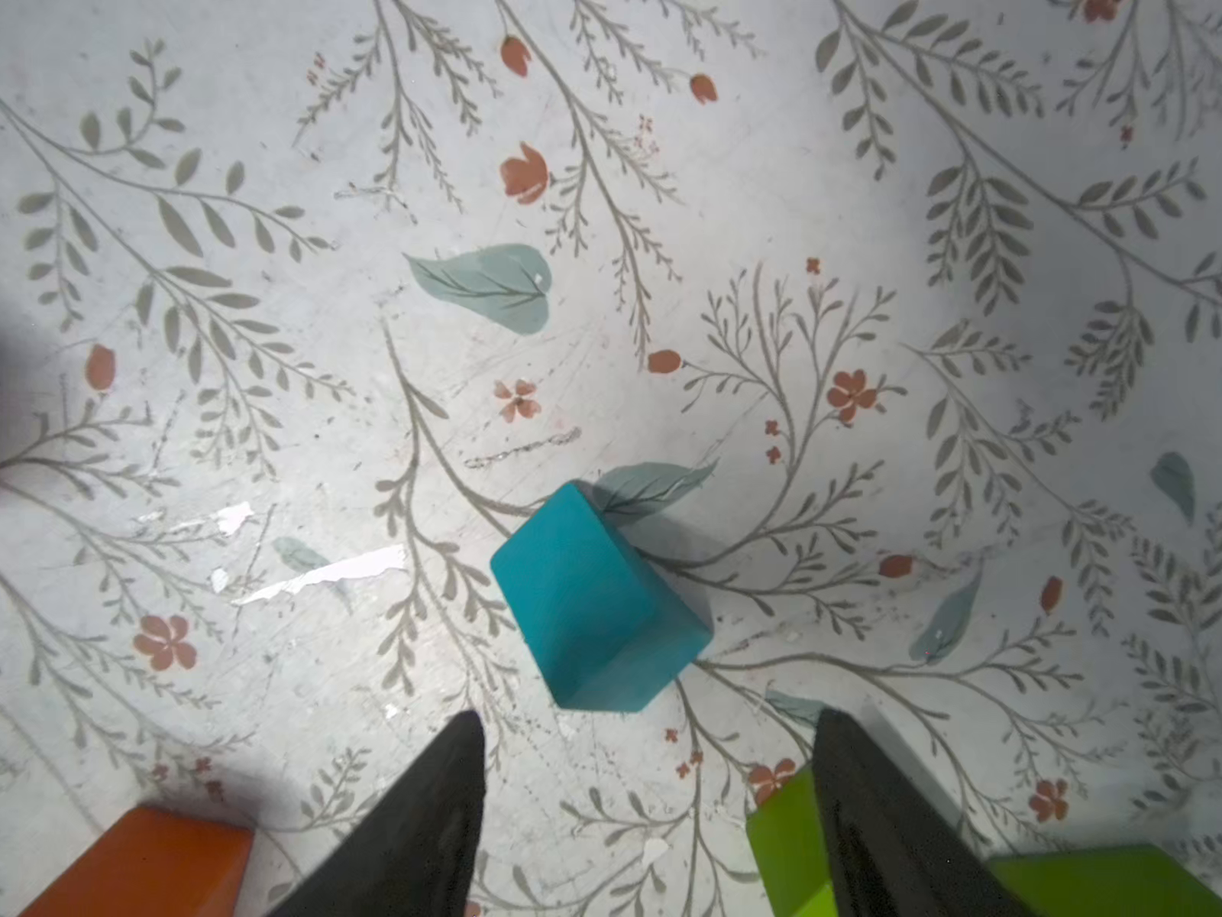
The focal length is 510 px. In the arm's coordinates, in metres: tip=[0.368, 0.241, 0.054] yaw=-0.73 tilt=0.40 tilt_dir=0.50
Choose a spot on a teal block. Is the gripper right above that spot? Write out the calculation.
Teal block: pixel (610, 632)
Spot straight below the gripper: (642, 665)
Gap right in the picture ≈ -0.009 m
Gap up in the picture ≈ 0.013 m
Picture right, in the arm's axes = (cos(yaw), sin(yaw)) = (cos(-0.73), sin(-0.73)) = (0.745, -0.667)
Picture up, in the arm's axes = (-sin(yaw), cos(yaw)) = (0.667, 0.745)
Move = gap right * picture right + gap up * picture up = -0.009 * (0.745, -0.667) + 0.013 * (0.667, 0.745) = (0.002, 0.016) m
New position = tip + move = (0.368, 0.241) + (0.002, 0.016) = (0.370, 0.257) m
Length of the move = sqrt(0.002^2 + 0.016^2) = 0.016 m
Lined up (within 0.02 m)? 0.016 < 0.02, so yes
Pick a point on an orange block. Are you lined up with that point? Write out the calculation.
Orange block: pixel (167, 864)
Spot straight below the gripper: (642, 665)
Gap right in the picture ≈ -0.110 m
Gap up in the picture ≈ -0.043 m
Picture right, in the arm's axes = (cos(yaw), sin(yaw)) = (cos(-0.73), sin(-0.73)) = (0.745, -0.667)
Picture up, in the arm's axes = (-sin(yaw), cos(yaw)) = (0.667, 0.745)
Move = gap right * picture right + gap up * picture up = -0.110 * (0.745, -0.667) + (-0.043) * (0.667, 0.745) = (-0.111, 0.041) m
New position = tip + move = (0.368, 0.241) + (-0.111, 0.041) = (0.257, 0.282) m
Length of the move = sqrt((-0.111)^2 + 0.041^2) = 0.118 m
Lined up (within 0.02 m)? 0.118 >= 0.02, so no
